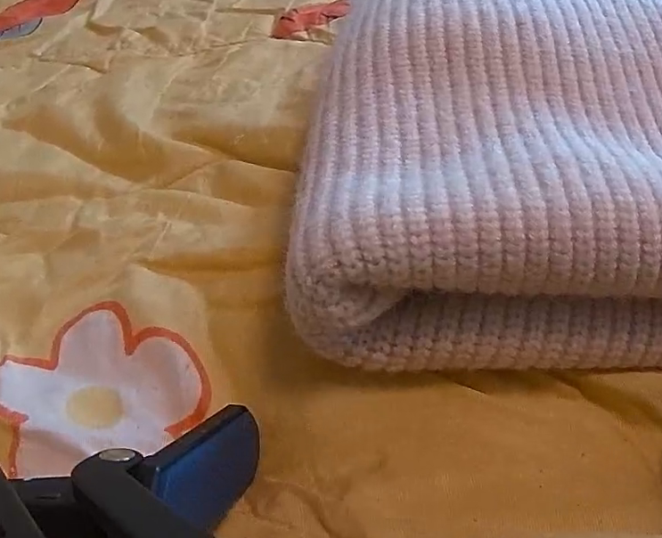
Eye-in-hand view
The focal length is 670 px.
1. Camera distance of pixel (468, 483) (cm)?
13.4 cm.
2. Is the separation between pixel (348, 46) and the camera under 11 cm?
No.
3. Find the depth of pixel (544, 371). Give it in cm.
15.1 cm.
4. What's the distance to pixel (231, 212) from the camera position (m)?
0.215 m.
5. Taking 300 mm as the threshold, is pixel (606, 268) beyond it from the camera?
No.
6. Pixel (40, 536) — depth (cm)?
7.6 cm.
